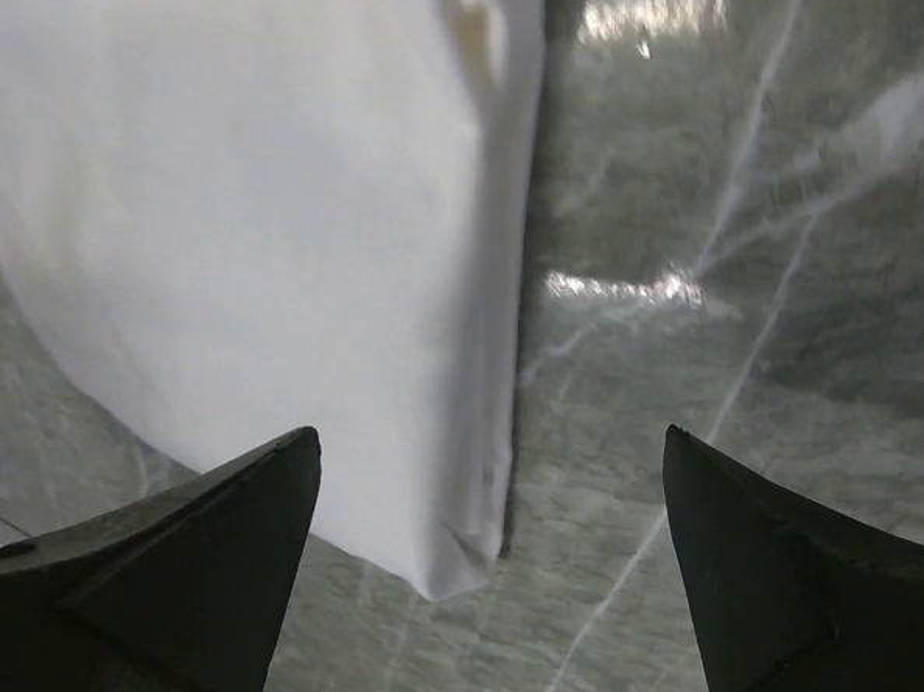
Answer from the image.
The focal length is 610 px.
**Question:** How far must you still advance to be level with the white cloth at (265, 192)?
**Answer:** ~7.5 centimetres

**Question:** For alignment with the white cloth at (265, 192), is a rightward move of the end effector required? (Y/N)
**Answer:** N

